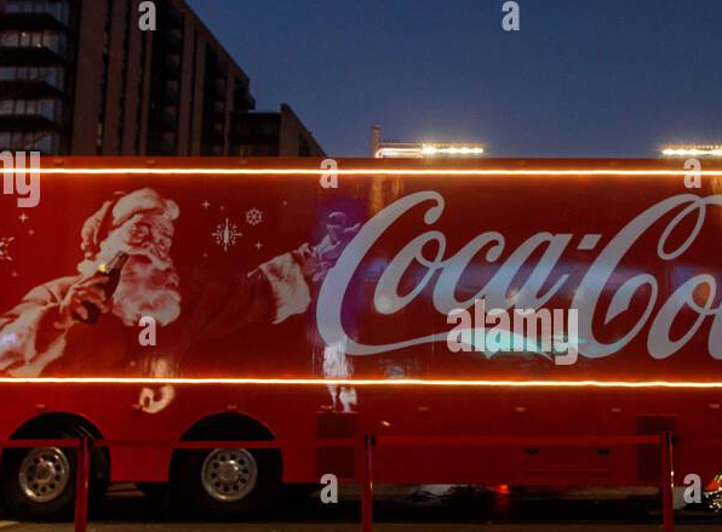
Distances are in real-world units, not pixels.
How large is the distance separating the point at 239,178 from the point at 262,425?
3067 mm

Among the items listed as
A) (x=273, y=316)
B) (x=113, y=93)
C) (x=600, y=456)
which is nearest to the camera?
(x=600, y=456)

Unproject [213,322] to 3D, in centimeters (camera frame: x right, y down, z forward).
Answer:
(-169, 76, 882)

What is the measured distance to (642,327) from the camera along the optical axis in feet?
25.0

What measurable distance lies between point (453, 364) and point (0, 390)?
5.39 metres

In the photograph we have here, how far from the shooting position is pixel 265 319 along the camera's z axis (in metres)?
8.70

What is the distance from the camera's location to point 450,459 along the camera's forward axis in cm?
779

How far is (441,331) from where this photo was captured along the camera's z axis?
322 inches

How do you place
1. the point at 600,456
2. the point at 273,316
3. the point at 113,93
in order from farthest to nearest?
the point at 113,93, the point at 273,316, the point at 600,456

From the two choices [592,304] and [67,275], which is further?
[67,275]

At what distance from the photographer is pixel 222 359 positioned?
8678mm

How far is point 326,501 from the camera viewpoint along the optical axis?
9.46m

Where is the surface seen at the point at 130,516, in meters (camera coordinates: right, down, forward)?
(-2.98, 3.38, 9.44)

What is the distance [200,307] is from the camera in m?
8.90

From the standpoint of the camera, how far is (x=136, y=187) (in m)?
9.43

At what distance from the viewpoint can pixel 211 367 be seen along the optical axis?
341 inches

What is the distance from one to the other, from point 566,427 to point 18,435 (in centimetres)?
666

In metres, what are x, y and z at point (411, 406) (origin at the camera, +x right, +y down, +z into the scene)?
(0.61, 1.70, 8.07)

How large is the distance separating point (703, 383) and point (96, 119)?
7258 centimetres

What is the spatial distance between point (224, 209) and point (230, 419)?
8.48 ft

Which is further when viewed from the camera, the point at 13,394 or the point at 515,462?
the point at 13,394

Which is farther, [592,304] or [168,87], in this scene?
[168,87]

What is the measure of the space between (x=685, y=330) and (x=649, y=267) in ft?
2.87
